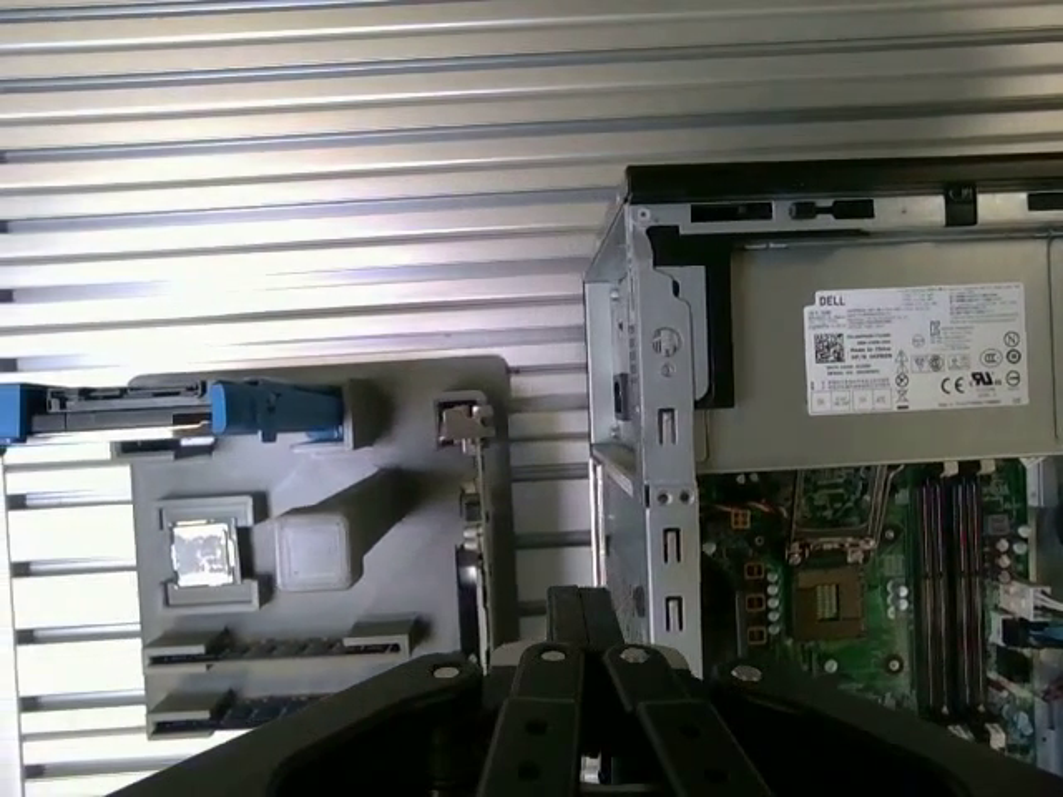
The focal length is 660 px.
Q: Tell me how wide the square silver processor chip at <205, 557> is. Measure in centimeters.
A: 3.6 centimeters
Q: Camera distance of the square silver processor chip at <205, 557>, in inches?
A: 14.2 inches
